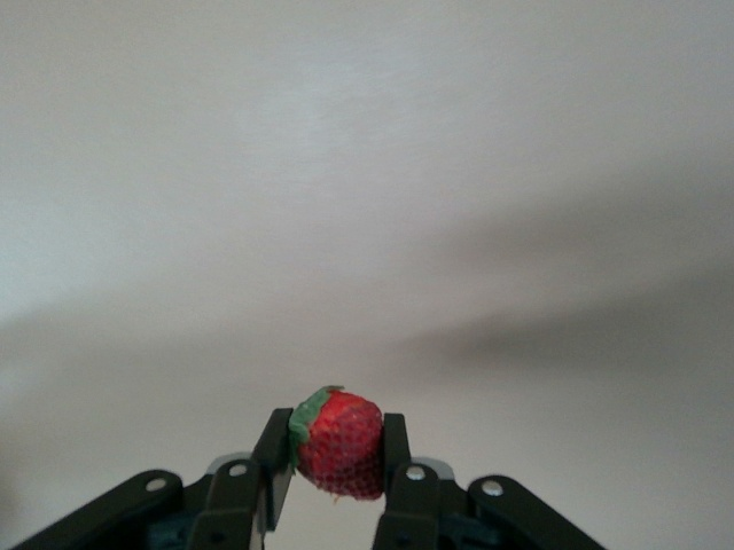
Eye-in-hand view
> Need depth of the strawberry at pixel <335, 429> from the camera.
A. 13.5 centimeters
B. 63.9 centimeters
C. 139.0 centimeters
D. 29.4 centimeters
A. 13.5 centimeters
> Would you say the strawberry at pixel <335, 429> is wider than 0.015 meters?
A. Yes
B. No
A. Yes
